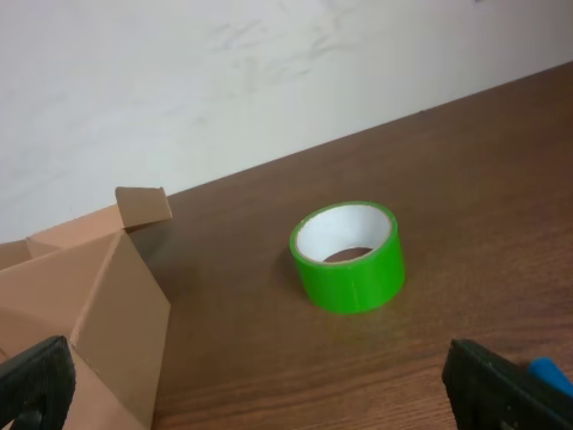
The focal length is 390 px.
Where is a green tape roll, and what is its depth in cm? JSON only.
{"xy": [351, 286], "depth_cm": 29.5}
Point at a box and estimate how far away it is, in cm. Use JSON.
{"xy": [62, 282], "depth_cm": 36.2}
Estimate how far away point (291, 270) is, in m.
0.381
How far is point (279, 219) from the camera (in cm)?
46.8
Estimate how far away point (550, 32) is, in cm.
55.7
